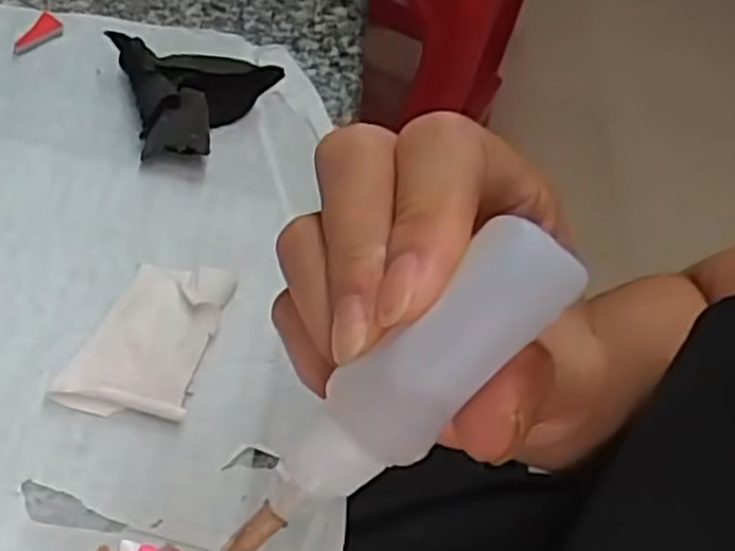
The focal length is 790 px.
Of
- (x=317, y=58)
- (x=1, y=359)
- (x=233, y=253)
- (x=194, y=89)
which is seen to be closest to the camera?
(x=1, y=359)

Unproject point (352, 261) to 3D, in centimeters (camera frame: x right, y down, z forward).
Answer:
(-0.4, -0.3, 16.2)

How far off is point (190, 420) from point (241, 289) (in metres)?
0.068

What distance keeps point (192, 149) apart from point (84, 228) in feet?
0.222

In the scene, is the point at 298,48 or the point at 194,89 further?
the point at 298,48

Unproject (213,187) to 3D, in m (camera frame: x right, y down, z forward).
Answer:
(-0.076, -0.044, 0.387)

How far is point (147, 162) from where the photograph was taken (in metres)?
0.381

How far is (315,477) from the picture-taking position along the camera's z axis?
6.10 inches

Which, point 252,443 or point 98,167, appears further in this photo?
point 98,167

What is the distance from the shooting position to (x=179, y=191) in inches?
14.97

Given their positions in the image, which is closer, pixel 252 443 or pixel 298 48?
pixel 252 443

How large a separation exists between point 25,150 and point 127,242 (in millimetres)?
82

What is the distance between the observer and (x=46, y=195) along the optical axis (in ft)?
1.181

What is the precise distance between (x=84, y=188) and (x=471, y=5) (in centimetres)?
113.8

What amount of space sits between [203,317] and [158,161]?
3.82 inches

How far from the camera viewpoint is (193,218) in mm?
370

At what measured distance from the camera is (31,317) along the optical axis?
1.033 feet

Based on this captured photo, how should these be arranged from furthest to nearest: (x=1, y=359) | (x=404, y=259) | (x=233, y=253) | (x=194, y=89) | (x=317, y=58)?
1. (x=317, y=58)
2. (x=194, y=89)
3. (x=233, y=253)
4. (x=1, y=359)
5. (x=404, y=259)

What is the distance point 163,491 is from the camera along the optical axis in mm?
285

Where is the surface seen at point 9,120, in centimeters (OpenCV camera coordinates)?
(-18.4, -8.1, 38.2)

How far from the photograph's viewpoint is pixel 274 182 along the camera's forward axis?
404mm

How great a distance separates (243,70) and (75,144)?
9.7 centimetres

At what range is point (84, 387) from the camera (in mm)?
294
